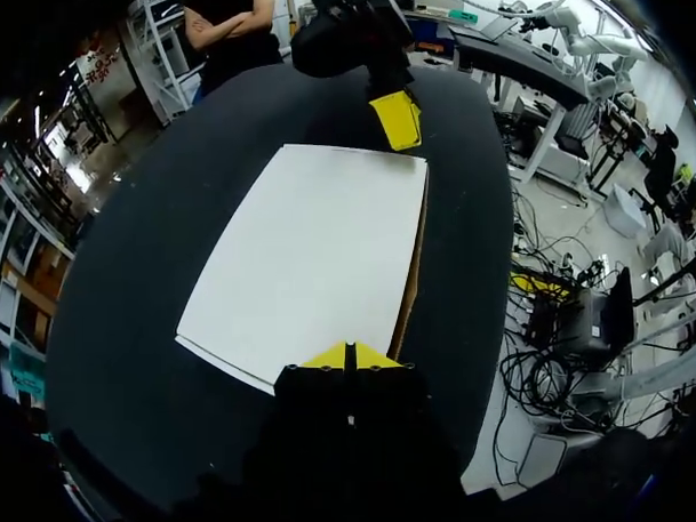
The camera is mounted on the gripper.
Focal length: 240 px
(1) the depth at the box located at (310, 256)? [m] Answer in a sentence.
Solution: The camera sees the box located at (310, 256) at a depth of 0.135 meters.
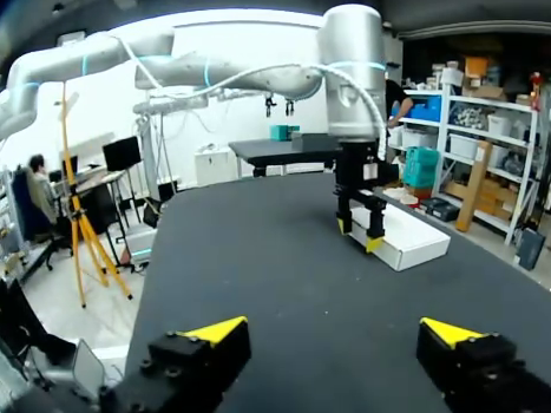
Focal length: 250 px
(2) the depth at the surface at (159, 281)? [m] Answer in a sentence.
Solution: The camera sees the surface at (159, 281) at a depth of 0.408 meters.
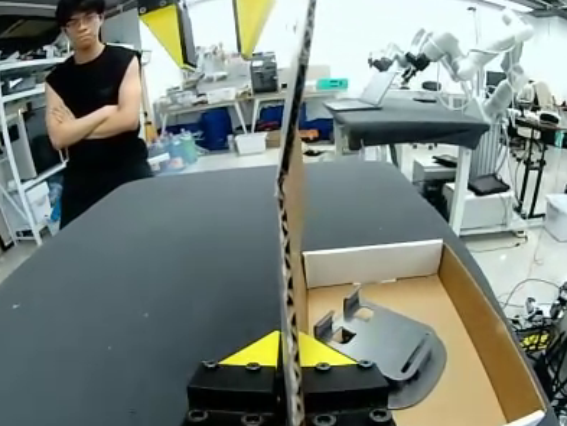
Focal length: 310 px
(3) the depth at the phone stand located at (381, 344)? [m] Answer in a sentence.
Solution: The camera sees the phone stand located at (381, 344) at a depth of 0.191 meters.
